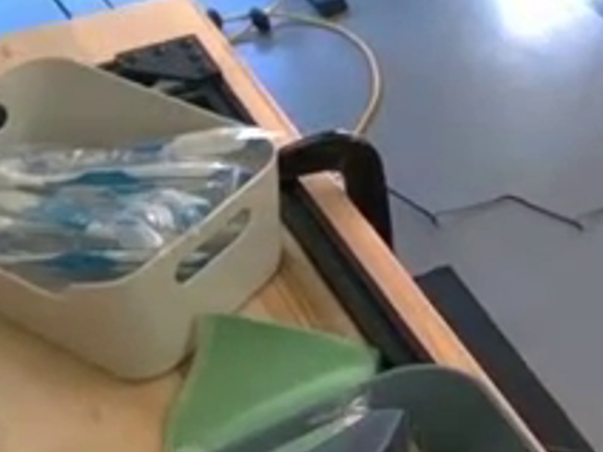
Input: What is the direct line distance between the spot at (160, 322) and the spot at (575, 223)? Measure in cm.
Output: Approximately 145.5cm
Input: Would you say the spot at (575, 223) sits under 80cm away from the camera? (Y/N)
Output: N
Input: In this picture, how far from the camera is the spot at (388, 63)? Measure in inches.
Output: Approximately 92.4in
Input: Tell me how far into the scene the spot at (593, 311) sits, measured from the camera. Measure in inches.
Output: Approximately 64.5in
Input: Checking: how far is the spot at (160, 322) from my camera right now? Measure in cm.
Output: Approximately 50.9cm
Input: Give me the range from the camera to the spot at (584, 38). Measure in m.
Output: Approximately 2.353m
